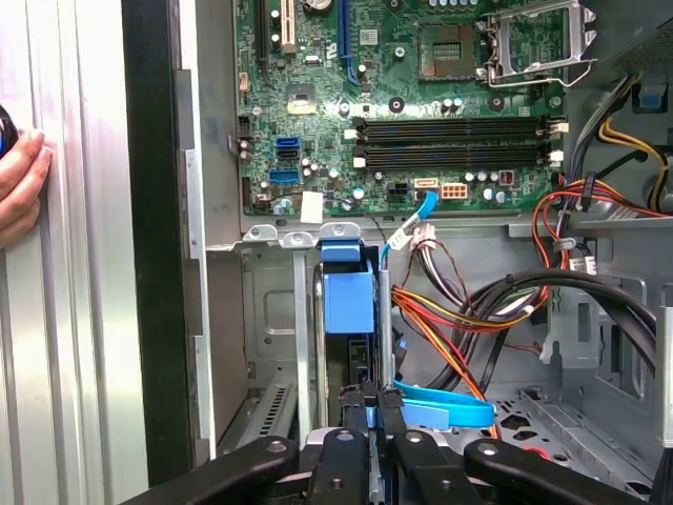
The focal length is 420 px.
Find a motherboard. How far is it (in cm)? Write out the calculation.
Position in the image: (370, 109)
Opposite edges: (238, 107), (563, 107)
Apparent size = 563 − 238 = 325 px
Actual size ≈ 24.4 cm
Depth = focal length × actual size ÷ apparent size = 420 × 24.4 ÷ 325 = 31.5 cm
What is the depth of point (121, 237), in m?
0.34
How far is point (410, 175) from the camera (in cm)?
31.3
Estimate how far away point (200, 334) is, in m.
0.17
